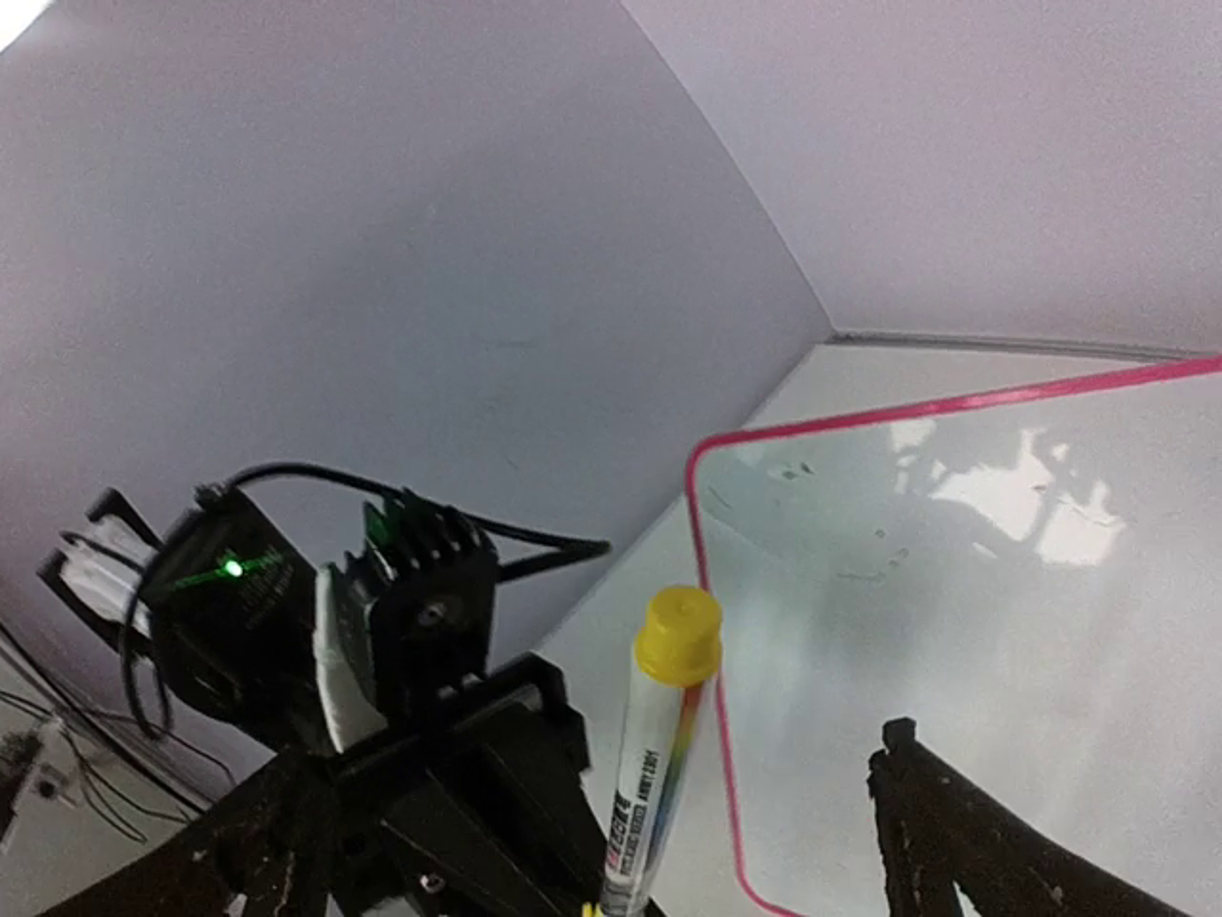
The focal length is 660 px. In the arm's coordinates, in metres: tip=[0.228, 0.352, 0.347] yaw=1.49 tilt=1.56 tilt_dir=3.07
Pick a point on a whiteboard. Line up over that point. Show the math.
Whiteboard: at (986, 568)
Where the gripper would land: (637, 808)
Gap right in the image ≈ 0.094 m
Gap up in the image ≈ 0.126 m
Image right, in the arm's axes = (cos(yaw), sin(yaw)) = (cos(1.49), sin(1.49)) = (0.081, 0.997)
Image up, in the arm's axes = (-sin(yaw), cos(yaw)) = (-0.997, 0.081)
Move = gap right × image right + gap up × image up = 0.094 × (0.081, 0.997) + 0.126 × (-0.997, 0.081) = (-0.118, 0.104) m
New position = tip + move = (0.228, 0.352) + (-0.118, 0.104) = (0.110, 0.456) m
Length of the move = √((-0.118)² + 0.104²) = 0.157 m
Lined up before the move (within 0.02 m)? 0.157 ≥ 0.02, so no
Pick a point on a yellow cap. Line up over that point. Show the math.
Yellow cap: at (680, 635)
Where the gripper would land: (637, 808)
Gap right in the image ≈ 0.026 m
Gap up in the image ≈ -0.001 m
Image right, in the arm's axes = (cos(yaw), sin(yaw)) = (cos(1.49), sin(1.49)) = (0.081, 0.997)
Image up, in the arm's axes = (-sin(yaw), cos(yaw)) = (-0.997, 0.081)
Move = gap right × image right + gap up × image up = 0.026 × (0.081, 0.997) + (-0.001) × (-0.997, 0.081) = (0.003, 0.026) m
New position = tip + move = (0.228, 0.352) + (0.003, 0.026) = (0.231, 0.378) m
Length of the move = √(0.003² + 0.026²) = 0.026 m
Lined up before the move (within 0.02 m)? 0.026 ≥ 0.02, so no
